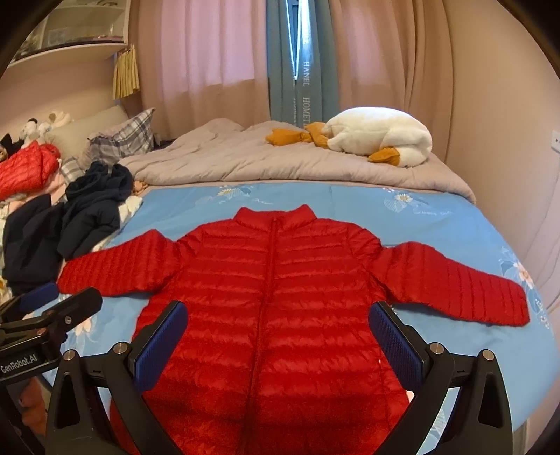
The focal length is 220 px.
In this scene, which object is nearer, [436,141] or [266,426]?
[266,426]

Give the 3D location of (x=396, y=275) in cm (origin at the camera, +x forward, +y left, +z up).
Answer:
(32.5, -19.9, -5.9)

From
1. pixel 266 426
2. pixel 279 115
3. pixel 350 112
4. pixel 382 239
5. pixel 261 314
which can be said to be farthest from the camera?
pixel 279 115

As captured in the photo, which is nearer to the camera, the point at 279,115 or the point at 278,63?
the point at 278,63

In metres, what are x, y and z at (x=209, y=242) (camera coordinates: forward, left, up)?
(0.447, 0.148, -0.004)

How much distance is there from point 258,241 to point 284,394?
0.302 meters

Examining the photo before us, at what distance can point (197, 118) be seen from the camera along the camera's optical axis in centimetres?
129.4

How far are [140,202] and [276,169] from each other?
1.692ft

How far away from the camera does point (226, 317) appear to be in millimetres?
296

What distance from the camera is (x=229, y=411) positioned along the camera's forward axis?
0.596ft

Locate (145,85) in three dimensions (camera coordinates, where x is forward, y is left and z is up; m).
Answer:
(1.090, 1.021, 1.186)

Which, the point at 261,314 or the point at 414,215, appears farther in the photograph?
the point at 414,215

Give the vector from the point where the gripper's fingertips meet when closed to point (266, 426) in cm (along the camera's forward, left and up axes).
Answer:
(3.8, 1.5, -16.2)

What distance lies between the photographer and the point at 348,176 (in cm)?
70.7

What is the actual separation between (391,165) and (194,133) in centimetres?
114.2

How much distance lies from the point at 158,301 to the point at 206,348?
147 mm

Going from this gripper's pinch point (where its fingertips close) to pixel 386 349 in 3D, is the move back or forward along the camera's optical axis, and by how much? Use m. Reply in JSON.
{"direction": "back", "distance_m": 0.047}

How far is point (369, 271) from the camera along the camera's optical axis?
13.66 inches

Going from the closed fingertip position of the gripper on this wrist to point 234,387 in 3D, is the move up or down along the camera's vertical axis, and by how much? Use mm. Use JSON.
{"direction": "down", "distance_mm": 136}

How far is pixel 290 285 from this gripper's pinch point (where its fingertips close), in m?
0.223

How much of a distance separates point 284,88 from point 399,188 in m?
0.978

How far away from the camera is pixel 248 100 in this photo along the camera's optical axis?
48.00 inches

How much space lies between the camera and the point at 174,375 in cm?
21.9

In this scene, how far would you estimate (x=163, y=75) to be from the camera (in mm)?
1066

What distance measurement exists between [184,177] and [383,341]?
0.862 metres

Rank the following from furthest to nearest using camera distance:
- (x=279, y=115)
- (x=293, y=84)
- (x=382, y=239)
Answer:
(x=279, y=115)
(x=293, y=84)
(x=382, y=239)

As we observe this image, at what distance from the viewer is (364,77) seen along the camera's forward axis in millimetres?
996
